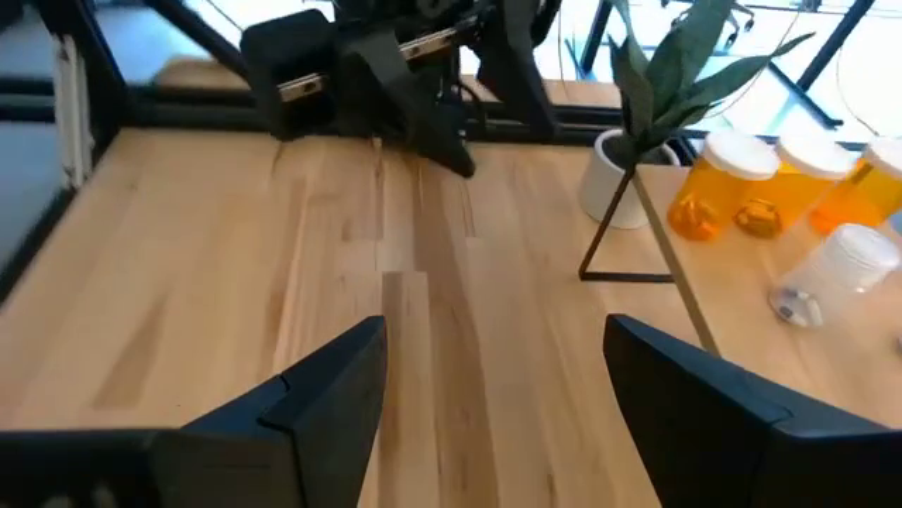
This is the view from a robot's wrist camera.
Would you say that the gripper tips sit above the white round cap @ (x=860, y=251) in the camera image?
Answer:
no
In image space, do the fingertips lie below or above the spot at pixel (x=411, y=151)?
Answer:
below
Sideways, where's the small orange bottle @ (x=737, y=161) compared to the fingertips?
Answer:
right by 0.158 m
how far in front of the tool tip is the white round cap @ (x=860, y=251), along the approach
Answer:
0.136 m
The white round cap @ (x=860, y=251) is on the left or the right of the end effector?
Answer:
right
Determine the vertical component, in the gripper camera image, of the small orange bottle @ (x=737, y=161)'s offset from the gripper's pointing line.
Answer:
up by 0.012 m
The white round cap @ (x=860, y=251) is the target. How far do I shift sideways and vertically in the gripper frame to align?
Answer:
right by 0.208 m, down by 0.030 m
